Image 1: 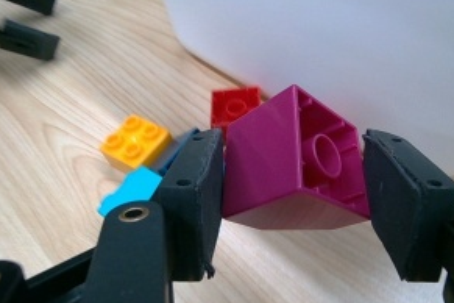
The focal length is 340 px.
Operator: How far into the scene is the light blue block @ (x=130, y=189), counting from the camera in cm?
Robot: 17.1
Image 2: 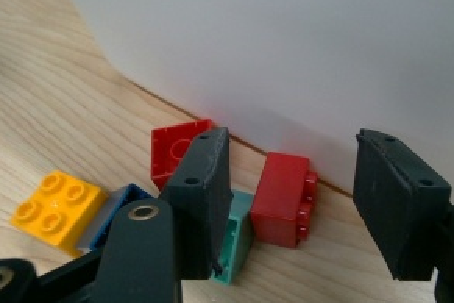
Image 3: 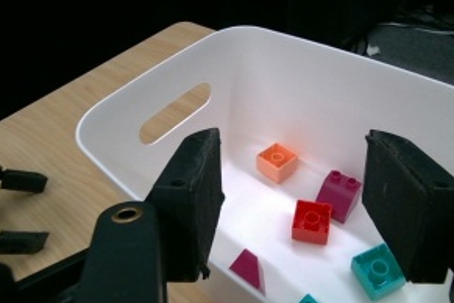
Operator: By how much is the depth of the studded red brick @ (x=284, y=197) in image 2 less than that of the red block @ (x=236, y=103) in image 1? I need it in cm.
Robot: 7.8
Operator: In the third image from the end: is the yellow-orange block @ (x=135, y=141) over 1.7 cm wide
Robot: Yes.
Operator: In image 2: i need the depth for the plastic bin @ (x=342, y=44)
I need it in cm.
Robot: 9.7
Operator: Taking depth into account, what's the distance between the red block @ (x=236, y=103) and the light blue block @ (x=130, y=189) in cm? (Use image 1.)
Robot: 8.4
